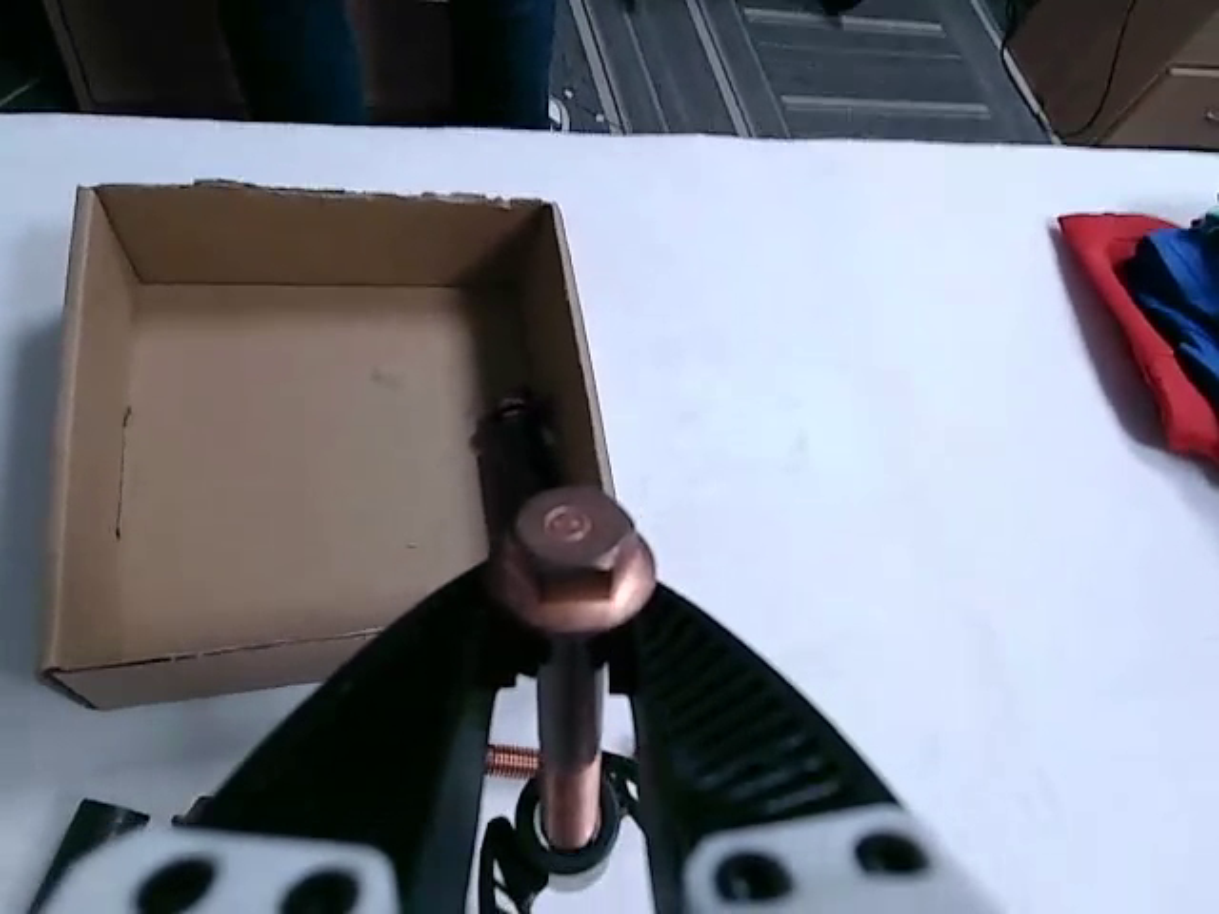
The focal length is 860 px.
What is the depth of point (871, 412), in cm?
39.6
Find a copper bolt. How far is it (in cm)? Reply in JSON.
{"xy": [572, 553], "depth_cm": 10.6}
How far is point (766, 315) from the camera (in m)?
0.41
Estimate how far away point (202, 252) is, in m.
0.33
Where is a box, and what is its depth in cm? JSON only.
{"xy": [305, 419], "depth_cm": 32.7}
